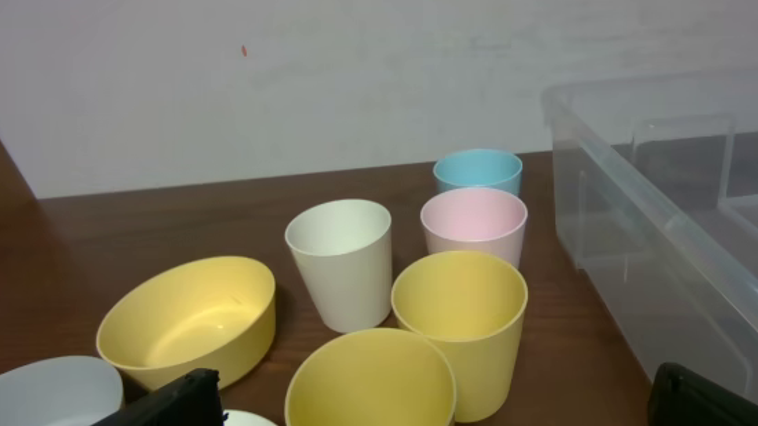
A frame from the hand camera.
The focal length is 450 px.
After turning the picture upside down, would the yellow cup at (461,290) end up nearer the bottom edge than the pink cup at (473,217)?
No

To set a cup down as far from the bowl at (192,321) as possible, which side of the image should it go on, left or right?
Right

